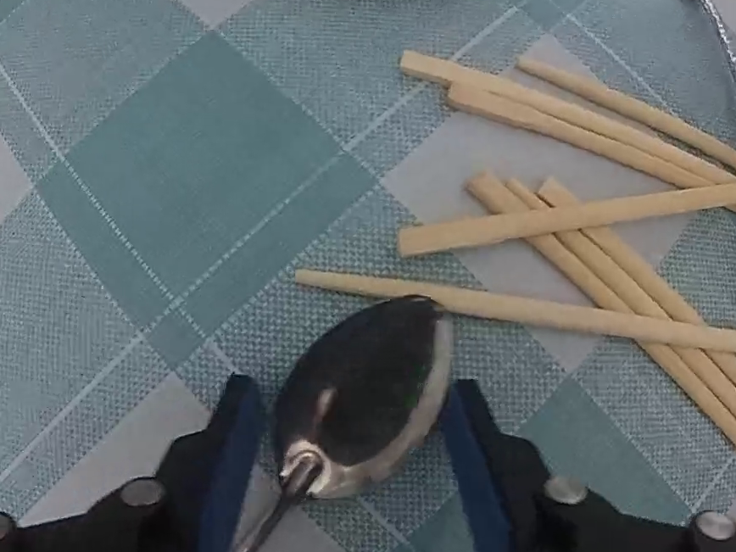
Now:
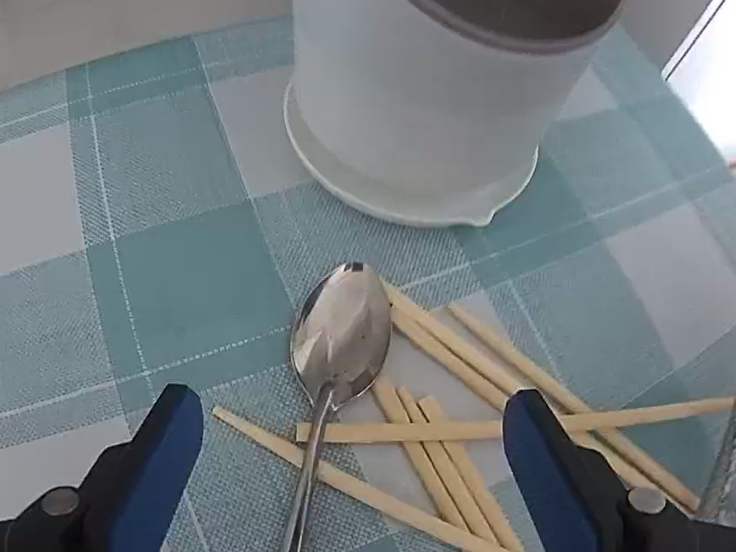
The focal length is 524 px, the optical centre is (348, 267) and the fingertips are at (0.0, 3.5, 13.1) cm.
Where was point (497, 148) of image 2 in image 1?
out of view
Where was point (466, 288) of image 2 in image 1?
[528, 36]
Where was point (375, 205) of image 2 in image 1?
out of view
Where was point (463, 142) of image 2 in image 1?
out of view
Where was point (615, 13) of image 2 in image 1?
out of view
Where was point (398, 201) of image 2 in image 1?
out of view
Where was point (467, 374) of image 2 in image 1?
[584, 137]
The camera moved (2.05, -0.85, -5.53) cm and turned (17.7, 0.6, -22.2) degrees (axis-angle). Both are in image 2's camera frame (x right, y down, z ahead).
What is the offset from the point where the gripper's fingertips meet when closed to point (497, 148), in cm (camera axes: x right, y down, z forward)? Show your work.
Same point in image 1: out of view, so can't triangulate
Depth ~ 17.4 cm
Right of the camera ~ 5.2 cm
Down from the camera ~ -4.1 cm
Offset = (right, down, depth) - fingertips = (5.2, -4.1, 17.4) - (0.0, 3.5, 13.1) = (5.2, -7.6, 4.3) cm
Is that point where the fingertips would close? no
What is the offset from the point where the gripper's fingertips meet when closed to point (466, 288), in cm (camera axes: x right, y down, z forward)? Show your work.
Same point in image 1: (528, 36)
Lens distortion: too large to triangulate
Depth ~ 21.4 cm
Right of the camera = (x - centre x) * depth / focal length = (466 - 348) * 21.4 / 524 = 4.8 cm
Down from the camera = (y - centre y) * depth / focal length = (288 - 267) * 21.4 / 524 = 0.9 cm
Offset = (right, down, depth) - fingertips = (4.8, 0.9, 21.4) - (0.0, 3.5, 13.1) = (4.8, -2.6, 8.3) cm
Is that point where the fingertips would close? no
